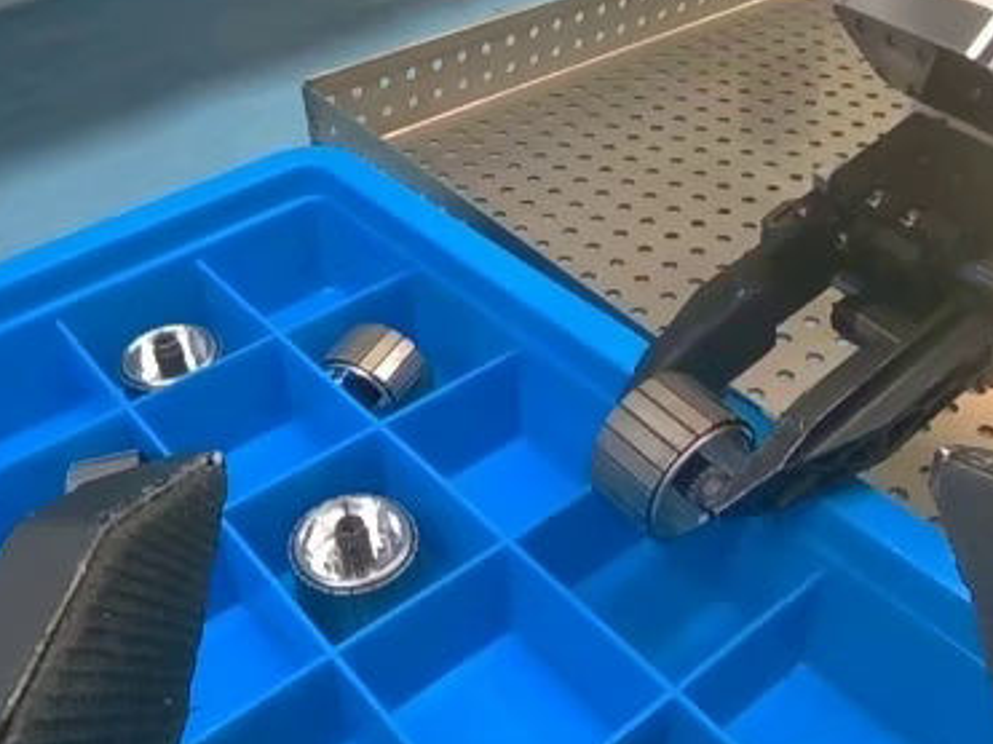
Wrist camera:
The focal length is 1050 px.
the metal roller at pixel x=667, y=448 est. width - 0.030 m
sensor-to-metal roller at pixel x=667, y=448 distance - 0.238 m
